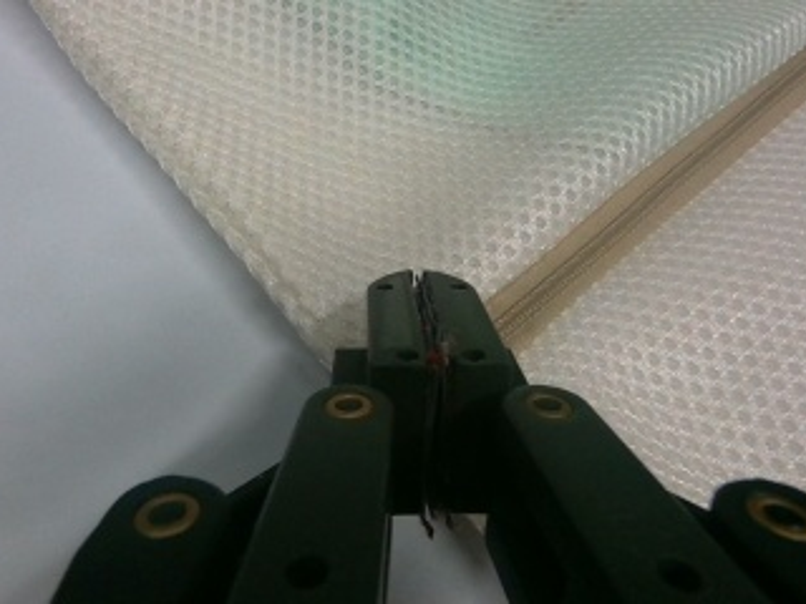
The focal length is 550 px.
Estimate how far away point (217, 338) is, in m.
0.110
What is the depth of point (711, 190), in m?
0.139
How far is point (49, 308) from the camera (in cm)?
10.7
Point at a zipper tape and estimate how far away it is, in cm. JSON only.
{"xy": [686, 157], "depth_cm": 13.8}
